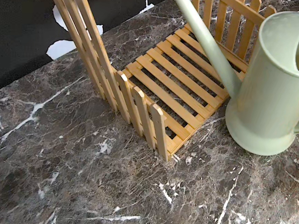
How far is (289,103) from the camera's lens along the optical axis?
0.937 feet

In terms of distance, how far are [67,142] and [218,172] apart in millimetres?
288

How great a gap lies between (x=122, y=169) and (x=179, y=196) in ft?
0.373

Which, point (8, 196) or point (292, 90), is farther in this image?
point (8, 196)

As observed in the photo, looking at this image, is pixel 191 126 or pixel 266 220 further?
pixel 191 126

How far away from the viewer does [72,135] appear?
1.652 feet

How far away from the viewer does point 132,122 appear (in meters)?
0.460

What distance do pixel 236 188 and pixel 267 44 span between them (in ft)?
0.824

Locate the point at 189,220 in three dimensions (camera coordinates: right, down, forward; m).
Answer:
(0.069, 0.174, 0.393)

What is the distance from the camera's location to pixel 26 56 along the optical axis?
0.580 m

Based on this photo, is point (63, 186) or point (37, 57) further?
point (37, 57)

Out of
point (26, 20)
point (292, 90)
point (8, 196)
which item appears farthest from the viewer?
point (26, 20)

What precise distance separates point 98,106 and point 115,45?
16.6cm

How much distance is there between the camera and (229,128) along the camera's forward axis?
42.9cm

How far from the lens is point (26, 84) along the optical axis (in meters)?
0.577

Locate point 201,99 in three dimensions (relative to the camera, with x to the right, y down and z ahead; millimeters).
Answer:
(113, -26, 489)

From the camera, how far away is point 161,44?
0.574 m

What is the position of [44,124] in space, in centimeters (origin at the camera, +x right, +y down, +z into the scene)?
(-19.0, 2.2, 52.4)

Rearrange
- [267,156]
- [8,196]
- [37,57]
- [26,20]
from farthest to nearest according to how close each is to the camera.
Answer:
1. [37,57]
2. [26,20]
3. [8,196]
4. [267,156]

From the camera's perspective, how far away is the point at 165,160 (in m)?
0.451

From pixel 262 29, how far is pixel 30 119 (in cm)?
45.8

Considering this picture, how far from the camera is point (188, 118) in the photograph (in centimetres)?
46.5

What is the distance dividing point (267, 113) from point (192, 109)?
0.592 feet
